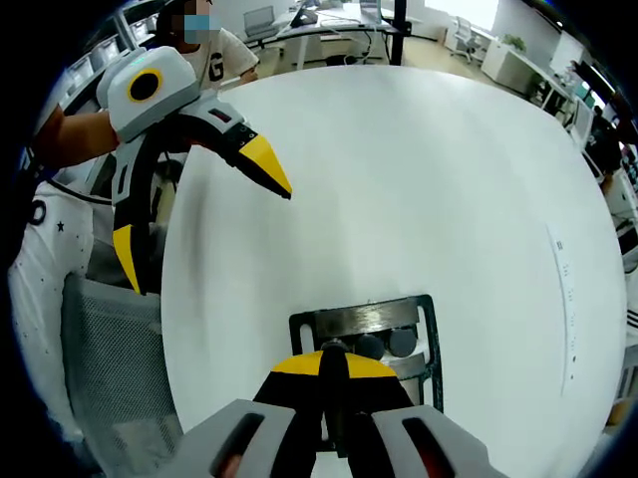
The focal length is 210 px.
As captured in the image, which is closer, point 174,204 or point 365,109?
point 174,204

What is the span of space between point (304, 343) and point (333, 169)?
0.646 ft

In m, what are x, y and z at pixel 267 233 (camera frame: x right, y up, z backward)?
(-0.067, 0.020, -0.223)

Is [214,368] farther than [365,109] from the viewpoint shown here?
No

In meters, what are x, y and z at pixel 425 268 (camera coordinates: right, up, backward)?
(0.097, -0.017, -0.198)

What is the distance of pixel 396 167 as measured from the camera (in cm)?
23.9

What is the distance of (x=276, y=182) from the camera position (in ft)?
0.453

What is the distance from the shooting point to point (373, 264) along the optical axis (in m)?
0.203

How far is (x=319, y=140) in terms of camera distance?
10.32 inches

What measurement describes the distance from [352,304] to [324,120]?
0.864 feet

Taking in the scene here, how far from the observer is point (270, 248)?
0.712ft

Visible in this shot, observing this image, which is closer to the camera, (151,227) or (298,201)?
(298,201)

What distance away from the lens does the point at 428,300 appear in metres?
0.183

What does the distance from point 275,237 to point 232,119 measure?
0.424 ft

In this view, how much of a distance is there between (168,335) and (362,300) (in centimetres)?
24.0

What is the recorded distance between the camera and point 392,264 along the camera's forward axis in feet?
0.663

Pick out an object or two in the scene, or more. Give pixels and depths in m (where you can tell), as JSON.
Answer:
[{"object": "vise", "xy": [364, 323], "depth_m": 0.145}, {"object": "small dark rubber stopper", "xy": [331, 344]}]

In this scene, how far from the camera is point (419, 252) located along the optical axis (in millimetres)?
203
